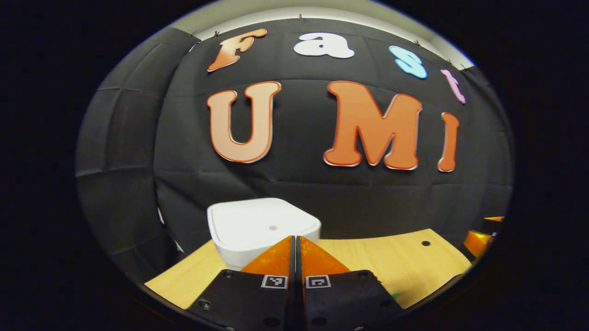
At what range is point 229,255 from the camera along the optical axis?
17.4 centimetres

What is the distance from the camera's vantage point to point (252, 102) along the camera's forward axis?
0.453 meters

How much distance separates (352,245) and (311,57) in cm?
87.9

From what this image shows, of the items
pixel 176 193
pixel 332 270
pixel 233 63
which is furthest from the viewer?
pixel 176 193

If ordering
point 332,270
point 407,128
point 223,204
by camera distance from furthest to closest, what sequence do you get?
point 407,128 → point 223,204 → point 332,270

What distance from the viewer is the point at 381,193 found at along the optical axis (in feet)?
1.514

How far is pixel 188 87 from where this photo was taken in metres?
0.496

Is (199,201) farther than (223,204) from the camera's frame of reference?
Yes

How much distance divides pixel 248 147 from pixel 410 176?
62.0cm

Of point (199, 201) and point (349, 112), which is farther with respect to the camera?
point (199, 201)

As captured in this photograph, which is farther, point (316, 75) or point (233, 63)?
point (233, 63)

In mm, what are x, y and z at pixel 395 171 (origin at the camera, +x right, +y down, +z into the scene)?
(356, 19, 428)

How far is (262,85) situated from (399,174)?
1.972 feet

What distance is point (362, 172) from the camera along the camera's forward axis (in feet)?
1.485

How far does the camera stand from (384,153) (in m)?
0.414

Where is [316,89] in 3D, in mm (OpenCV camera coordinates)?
(74, -291, 414)

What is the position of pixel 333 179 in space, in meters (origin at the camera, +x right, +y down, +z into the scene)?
(0.131, 0.046, 0.478)

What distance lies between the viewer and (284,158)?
1.611 ft

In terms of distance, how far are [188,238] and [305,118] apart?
37.23 inches

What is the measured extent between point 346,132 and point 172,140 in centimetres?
76.1

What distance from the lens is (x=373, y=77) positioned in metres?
0.366

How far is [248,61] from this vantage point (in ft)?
1.466

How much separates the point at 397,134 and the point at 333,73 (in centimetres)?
31.8
